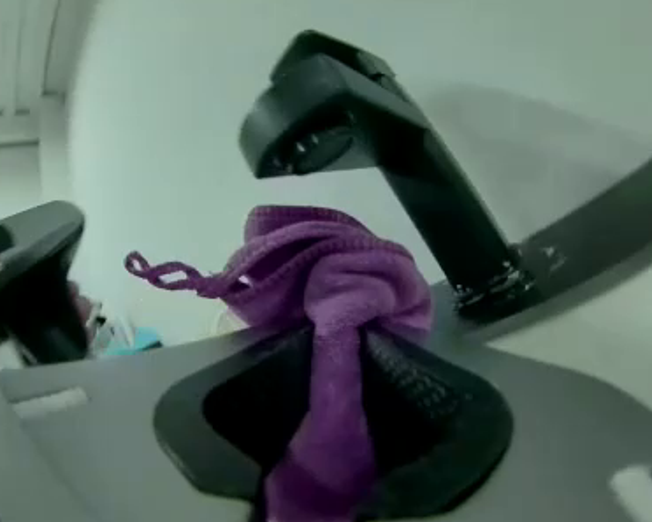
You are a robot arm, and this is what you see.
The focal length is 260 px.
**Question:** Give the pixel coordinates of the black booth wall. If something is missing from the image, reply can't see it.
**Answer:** can't see it

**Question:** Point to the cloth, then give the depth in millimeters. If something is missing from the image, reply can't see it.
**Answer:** (326, 341), 106 mm

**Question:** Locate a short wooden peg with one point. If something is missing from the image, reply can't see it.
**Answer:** can't see it

